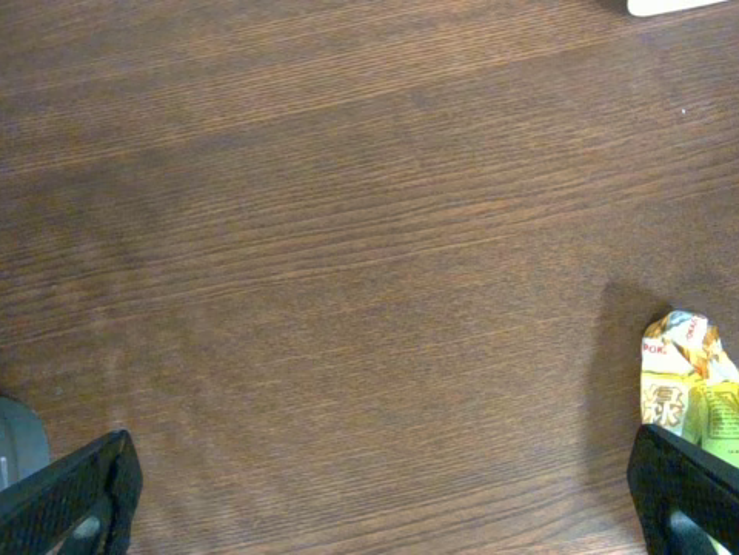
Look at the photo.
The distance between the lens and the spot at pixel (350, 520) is 28 cm.
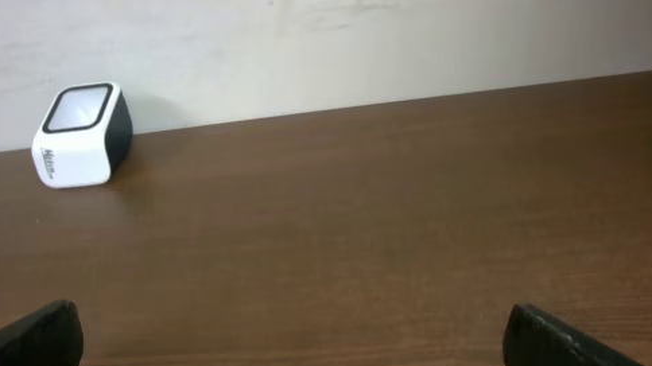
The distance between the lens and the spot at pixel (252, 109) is 62 cm.
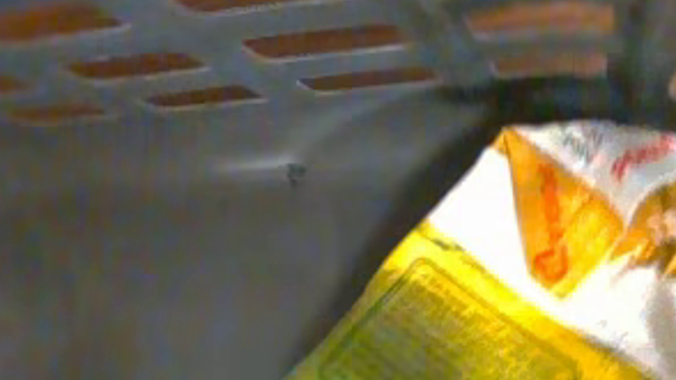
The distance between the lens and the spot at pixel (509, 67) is 18 cm.
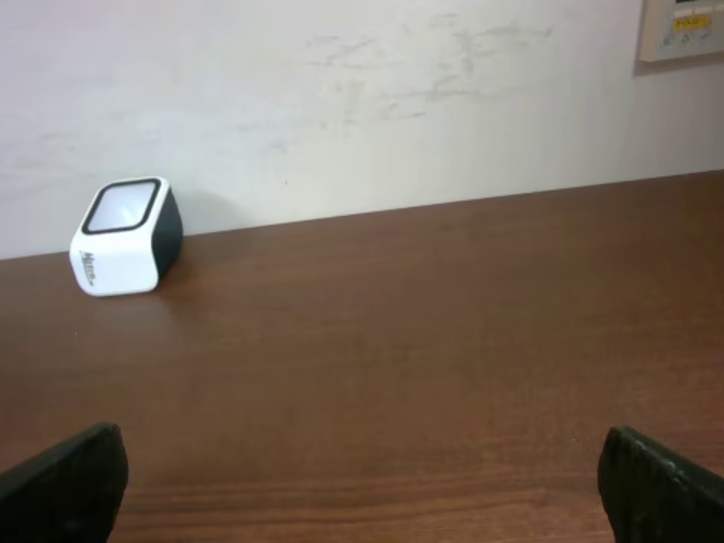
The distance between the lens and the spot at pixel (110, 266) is 50 cm.
